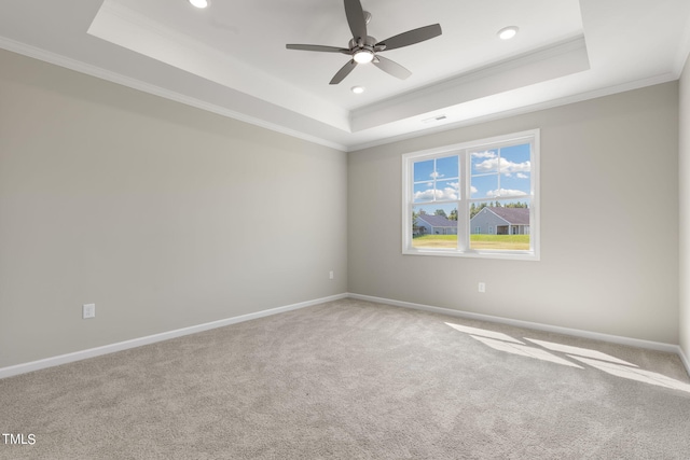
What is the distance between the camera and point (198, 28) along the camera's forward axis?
2.77 metres

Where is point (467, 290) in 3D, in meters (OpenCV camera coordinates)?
(1.64, 0.81, 4.29)

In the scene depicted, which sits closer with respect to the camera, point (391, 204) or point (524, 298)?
point (524, 298)

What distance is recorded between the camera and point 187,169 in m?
3.58

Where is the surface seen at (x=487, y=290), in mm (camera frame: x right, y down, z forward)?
(1836, 776, 4121)

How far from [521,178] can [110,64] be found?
4.49 metres

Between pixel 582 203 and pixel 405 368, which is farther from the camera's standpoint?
pixel 582 203

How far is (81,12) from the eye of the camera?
2.20m

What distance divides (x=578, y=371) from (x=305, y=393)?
222cm

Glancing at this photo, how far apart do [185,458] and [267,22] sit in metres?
3.08

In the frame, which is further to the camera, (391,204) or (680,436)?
(391,204)

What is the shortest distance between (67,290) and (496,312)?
454cm

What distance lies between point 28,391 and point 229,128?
3.03 m

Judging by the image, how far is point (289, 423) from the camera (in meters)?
1.90

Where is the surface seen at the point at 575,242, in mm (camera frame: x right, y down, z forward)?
(2513, 141, 3500)

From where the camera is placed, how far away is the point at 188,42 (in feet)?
9.62

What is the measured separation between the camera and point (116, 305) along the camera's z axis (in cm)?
305

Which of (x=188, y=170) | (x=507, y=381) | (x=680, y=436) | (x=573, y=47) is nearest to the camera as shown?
(x=680, y=436)

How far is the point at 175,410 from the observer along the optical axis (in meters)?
2.04

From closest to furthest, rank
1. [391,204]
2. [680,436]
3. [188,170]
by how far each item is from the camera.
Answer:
[680,436] < [188,170] < [391,204]

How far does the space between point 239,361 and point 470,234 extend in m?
3.28

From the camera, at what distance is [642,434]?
182 cm

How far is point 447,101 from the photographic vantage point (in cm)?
376
